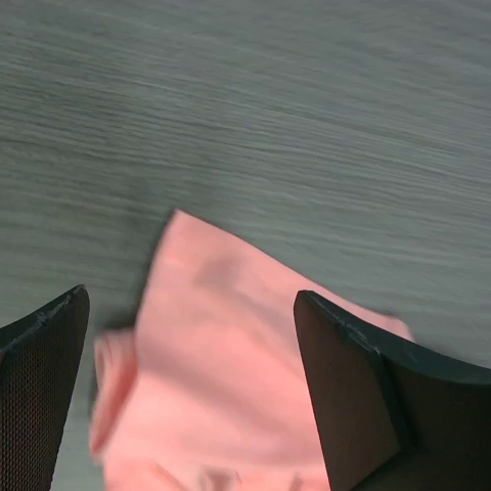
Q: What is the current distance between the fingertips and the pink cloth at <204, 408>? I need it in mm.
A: 89mm.
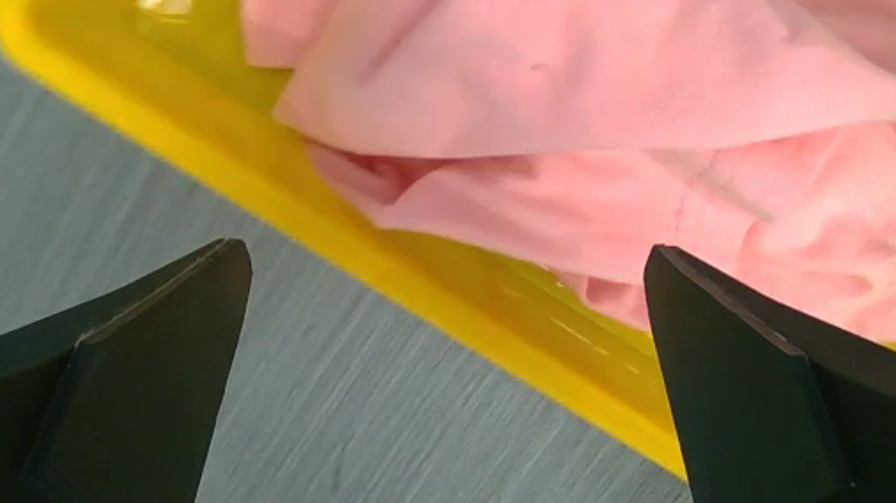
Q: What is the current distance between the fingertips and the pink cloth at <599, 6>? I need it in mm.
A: 84mm.
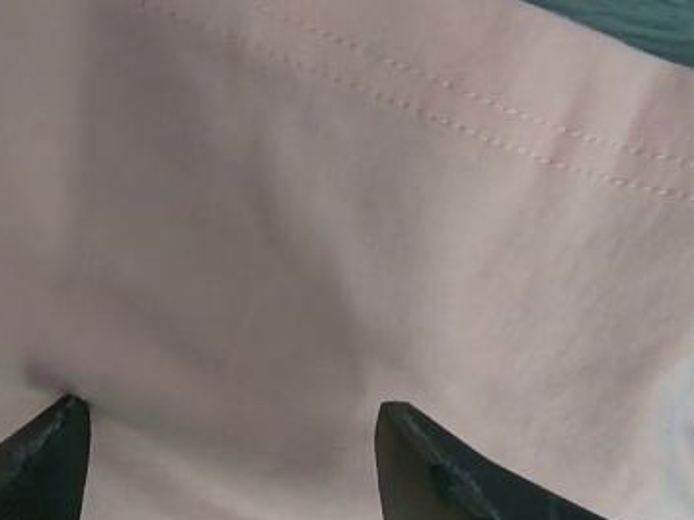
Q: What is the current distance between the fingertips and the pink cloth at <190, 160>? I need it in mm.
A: 49mm.
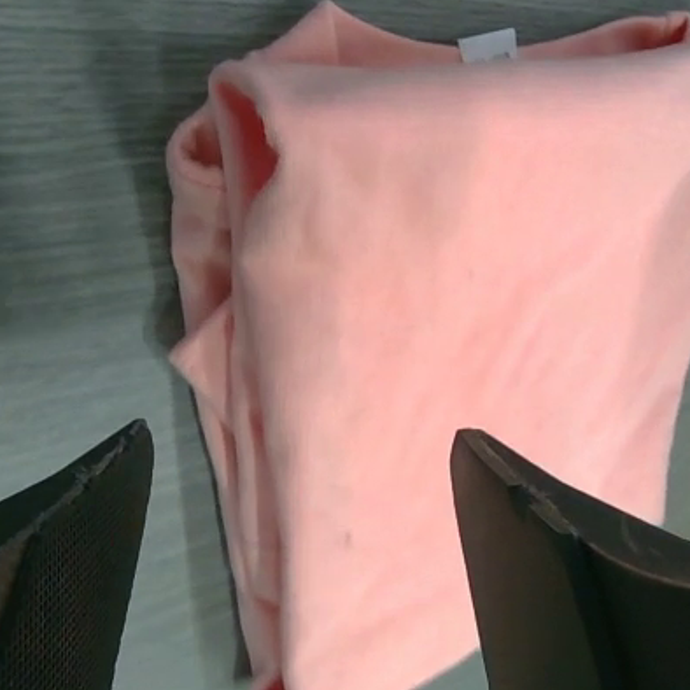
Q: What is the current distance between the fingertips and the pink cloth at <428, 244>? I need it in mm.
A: 70mm.
